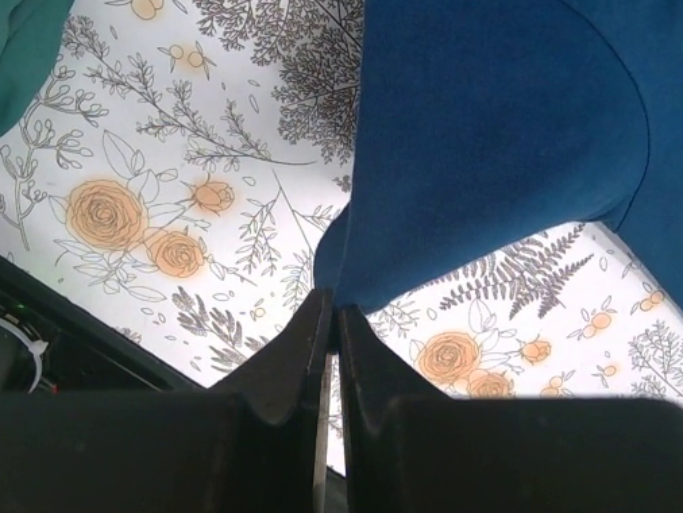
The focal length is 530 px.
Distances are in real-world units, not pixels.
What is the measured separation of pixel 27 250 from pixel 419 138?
0.687 feet

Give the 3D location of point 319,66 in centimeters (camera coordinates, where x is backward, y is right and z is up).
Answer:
(-24.8, -1.0, 9.0)

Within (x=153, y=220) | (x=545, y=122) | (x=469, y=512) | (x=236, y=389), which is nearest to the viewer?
(x=469, y=512)

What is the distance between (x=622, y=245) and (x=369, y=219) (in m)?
0.17

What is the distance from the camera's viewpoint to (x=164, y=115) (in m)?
0.25

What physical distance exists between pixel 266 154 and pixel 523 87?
5.01 inches

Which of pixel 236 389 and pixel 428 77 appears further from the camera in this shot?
pixel 428 77

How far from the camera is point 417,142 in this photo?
0.25 metres

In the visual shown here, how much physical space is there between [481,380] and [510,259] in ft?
0.28

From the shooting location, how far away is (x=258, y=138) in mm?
260

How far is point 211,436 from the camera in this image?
1.26 inches

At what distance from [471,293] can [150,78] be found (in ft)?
0.68

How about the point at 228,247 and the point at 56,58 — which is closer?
the point at 56,58

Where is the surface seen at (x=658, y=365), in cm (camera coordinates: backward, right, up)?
(-35.3, 21.1, -7.2)

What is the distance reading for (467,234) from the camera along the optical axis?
253 mm

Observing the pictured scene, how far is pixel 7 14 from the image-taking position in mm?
193

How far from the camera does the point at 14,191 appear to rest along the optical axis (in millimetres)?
260

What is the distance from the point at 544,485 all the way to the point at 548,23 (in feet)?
0.84

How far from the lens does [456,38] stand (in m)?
0.24

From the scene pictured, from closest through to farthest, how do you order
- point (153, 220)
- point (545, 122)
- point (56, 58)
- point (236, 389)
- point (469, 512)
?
point (469, 512) → point (236, 389) → point (56, 58) → point (545, 122) → point (153, 220)

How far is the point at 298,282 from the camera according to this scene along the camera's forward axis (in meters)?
0.30

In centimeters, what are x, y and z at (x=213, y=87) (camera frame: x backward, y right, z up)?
(-24.7, -6.0, 8.0)

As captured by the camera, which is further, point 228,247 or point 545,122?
point 228,247
